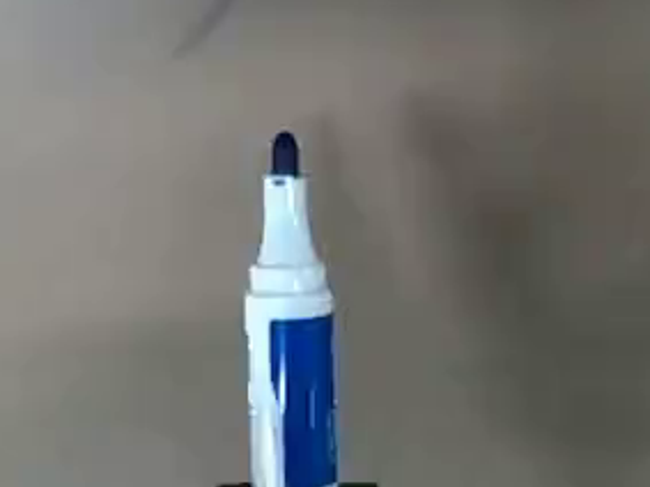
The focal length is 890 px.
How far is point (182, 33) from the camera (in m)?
0.17
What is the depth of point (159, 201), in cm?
19.1
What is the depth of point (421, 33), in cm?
15.4
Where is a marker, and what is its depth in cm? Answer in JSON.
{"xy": [290, 299], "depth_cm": 13.8}
